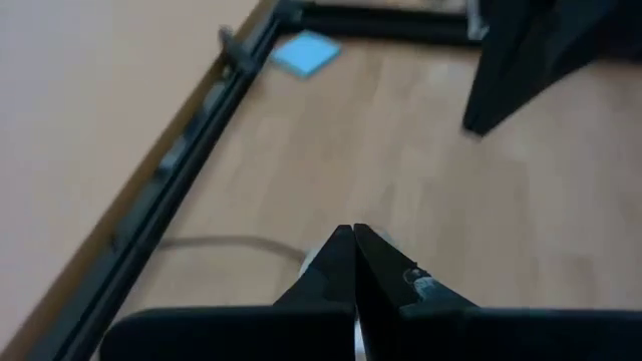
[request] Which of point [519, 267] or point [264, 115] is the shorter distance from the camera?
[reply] point [519, 267]
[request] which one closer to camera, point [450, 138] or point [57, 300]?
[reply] point [57, 300]
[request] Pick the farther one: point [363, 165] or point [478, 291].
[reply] point [363, 165]
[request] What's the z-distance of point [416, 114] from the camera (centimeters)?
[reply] 37.2cm
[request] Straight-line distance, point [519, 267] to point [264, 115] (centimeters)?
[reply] 30.1cm
